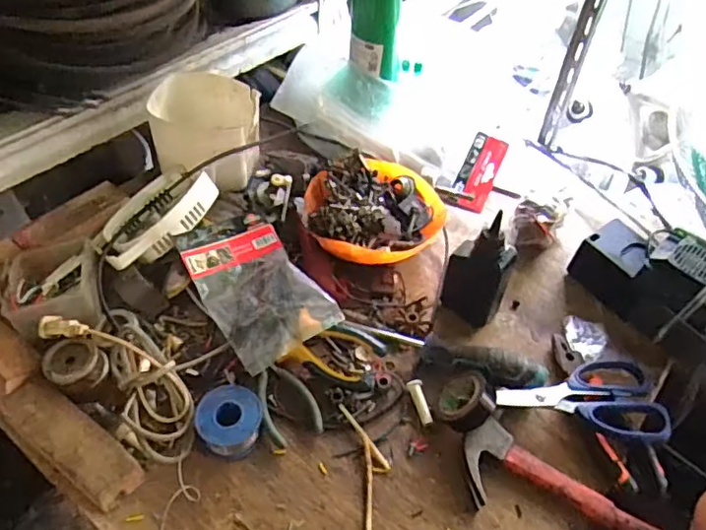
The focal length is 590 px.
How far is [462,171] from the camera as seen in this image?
28.57 inches

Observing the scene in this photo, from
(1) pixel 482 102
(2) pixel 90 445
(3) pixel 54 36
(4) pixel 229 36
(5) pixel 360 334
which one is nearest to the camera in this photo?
(2) pixel 90 445

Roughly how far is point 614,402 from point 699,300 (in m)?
0.12

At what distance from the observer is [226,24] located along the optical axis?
784 mm

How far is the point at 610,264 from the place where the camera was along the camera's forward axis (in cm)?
61.1

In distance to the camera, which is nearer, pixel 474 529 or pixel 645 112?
pixel 474 529

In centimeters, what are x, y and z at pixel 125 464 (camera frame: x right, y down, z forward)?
(-17.9, 15.7, 46.3)

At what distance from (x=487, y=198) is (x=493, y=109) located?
187mm

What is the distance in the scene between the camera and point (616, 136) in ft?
3.02

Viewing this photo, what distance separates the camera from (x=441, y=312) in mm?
613

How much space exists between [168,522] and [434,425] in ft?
0.76

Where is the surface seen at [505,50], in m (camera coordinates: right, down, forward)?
(0.270, -0.378, 1.039)

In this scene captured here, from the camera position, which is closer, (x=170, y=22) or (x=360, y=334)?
(x=360, y=334)

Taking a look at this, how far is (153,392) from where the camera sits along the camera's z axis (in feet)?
1.73

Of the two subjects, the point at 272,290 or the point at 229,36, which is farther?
the point at 229,36

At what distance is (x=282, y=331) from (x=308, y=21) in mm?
509

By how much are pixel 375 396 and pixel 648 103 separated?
61.2 cm

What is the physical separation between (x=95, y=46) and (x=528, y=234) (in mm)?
520

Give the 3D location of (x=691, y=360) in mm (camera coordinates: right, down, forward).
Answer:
(374, 105, 650)

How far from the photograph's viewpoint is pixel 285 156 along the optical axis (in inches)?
28.42

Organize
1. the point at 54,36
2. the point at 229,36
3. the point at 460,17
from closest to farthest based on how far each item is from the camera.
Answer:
1. the point at 54,36
2. the point at 229,36
3. the point at 460,17

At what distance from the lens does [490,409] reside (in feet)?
1.65

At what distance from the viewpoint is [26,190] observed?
2.824ft
